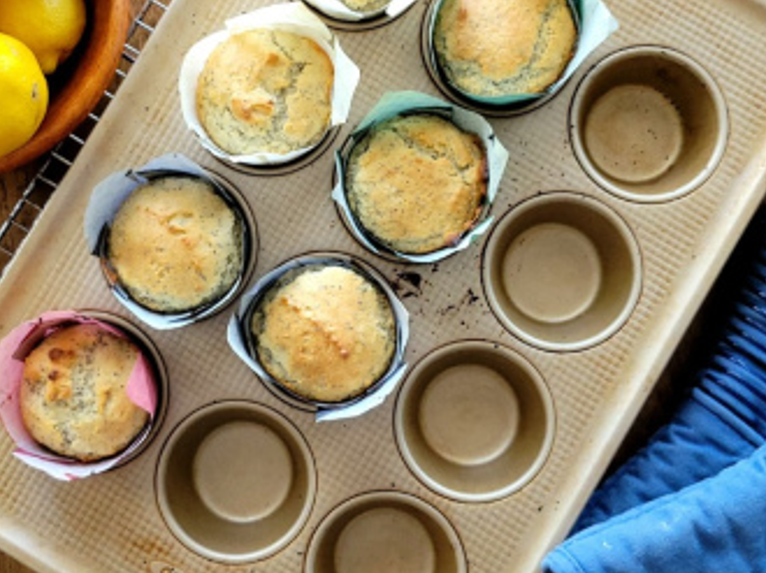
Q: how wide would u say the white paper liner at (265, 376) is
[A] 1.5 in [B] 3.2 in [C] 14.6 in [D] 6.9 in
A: B
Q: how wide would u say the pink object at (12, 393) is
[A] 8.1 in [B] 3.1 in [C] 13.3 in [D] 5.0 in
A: B
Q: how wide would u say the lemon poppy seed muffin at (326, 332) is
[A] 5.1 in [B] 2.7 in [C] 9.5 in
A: B
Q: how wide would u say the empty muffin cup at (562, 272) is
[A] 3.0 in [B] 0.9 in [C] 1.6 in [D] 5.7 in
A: A
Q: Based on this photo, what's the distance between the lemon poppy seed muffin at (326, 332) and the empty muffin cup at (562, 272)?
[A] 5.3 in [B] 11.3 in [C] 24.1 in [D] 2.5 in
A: A
